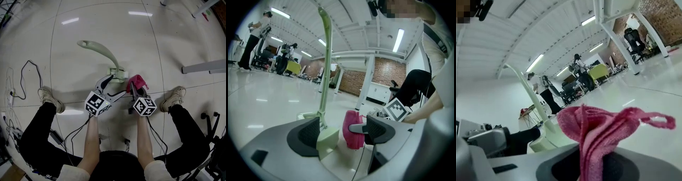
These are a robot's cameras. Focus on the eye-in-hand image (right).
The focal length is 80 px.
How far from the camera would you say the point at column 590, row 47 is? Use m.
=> 5.732 metres
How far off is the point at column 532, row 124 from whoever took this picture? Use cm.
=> 318.0 centimetres
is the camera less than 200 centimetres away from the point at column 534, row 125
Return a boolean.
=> false
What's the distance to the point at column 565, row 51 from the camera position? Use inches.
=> 192.5 inches
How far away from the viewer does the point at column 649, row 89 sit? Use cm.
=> 23.2 centimetres
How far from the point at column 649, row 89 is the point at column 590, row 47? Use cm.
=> 654.7 centimetres
